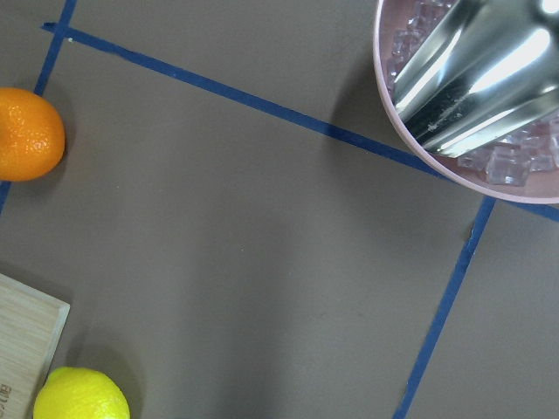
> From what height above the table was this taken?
The camera is at 14.0 inches.
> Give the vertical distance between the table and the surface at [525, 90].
It's 3.1 inches up.
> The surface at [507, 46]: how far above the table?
Its height is 3.0 inches.
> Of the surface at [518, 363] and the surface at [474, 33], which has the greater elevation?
The surface at [474, 33] is higher.
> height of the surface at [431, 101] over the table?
It's 2.6 inches up.
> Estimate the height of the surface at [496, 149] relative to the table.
It's 2.1 inches up.
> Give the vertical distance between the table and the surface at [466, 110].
Its height is 2.6 inches.
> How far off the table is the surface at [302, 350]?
Its height is 0.0 inches.
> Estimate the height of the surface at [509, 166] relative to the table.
Its height is 1.9 inches.
